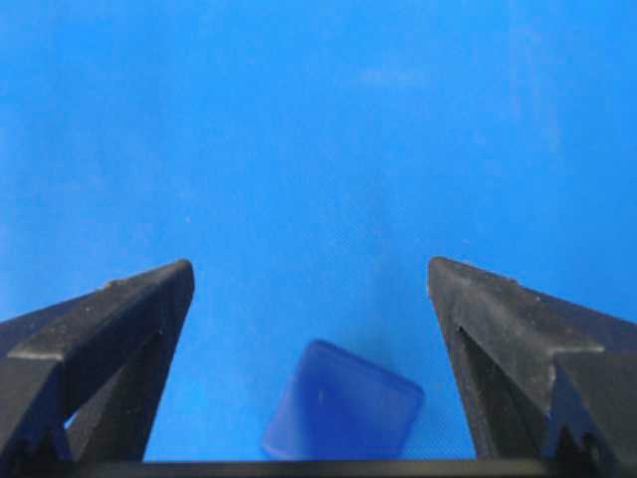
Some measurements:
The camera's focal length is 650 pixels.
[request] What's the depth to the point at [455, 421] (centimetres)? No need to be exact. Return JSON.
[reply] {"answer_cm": 24}
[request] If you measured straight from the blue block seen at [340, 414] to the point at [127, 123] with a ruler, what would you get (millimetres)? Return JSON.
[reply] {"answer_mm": 155}
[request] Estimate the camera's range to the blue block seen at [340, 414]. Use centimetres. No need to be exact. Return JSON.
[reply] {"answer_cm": 21}
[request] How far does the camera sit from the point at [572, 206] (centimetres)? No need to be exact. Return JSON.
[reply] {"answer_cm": 26}
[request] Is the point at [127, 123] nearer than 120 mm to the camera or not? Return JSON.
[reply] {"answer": false}
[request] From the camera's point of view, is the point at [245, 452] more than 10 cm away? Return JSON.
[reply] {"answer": true}
